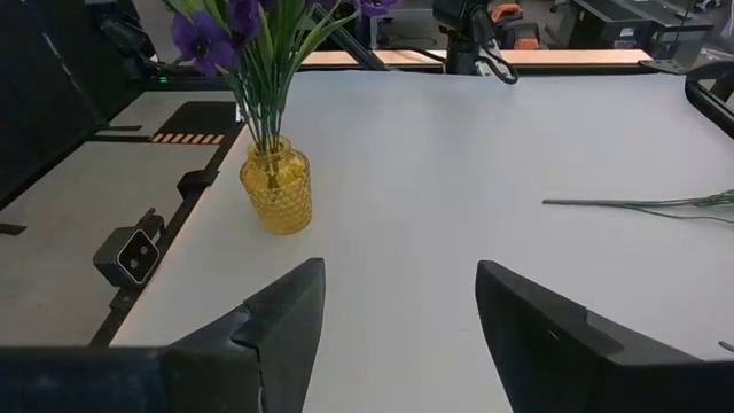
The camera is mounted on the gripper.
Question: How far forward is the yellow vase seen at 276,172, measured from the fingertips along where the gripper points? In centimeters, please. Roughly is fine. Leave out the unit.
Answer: 28

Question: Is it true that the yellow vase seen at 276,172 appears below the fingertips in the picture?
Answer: no

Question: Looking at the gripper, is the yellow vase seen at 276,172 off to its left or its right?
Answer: left

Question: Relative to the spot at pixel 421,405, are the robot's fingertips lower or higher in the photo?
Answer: higher

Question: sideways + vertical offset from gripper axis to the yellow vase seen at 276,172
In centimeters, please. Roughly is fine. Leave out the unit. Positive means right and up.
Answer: [-11, -4]

